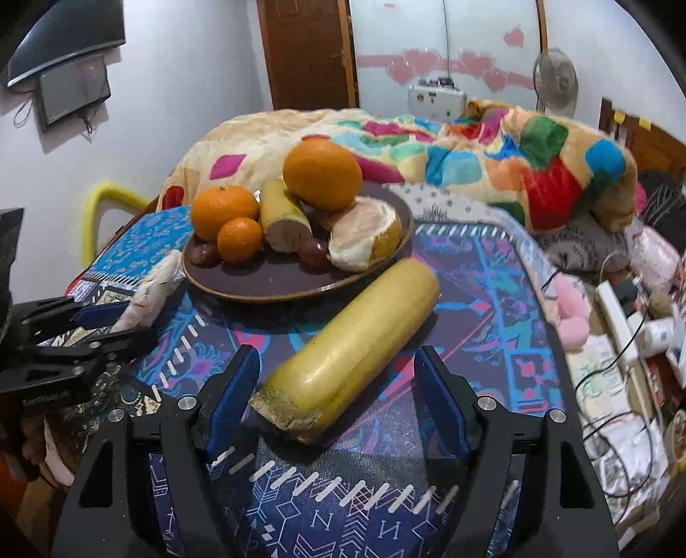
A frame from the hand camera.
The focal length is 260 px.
[INFO] distance between the surface at [481, 242] and the surface at [176, 380]: 24.4 centimetres.
[INFO] distance between the surface at [365, 469] and the surface at [296, 410]: 4.2 centimetres.
[INFO] distance between the surface at [428, 82] and the surface at [365, 398]: 185.5 centimetres.
[INFO] the surface at [263, 441] depth estimate: 10.4 centimetres.
[INFO] the surface at [365, 469] depth estimate: 9.2 centimetres.
[INFO] which farther the surface at [365, 398] vs the surface at [481, 242]: The surface at [481, 242].
[INFO] depth at the surface at [428, 82]: 125.6 centimetres.
[INFO] the surface at [296, 410] observed depth: 8.9 centimetres.
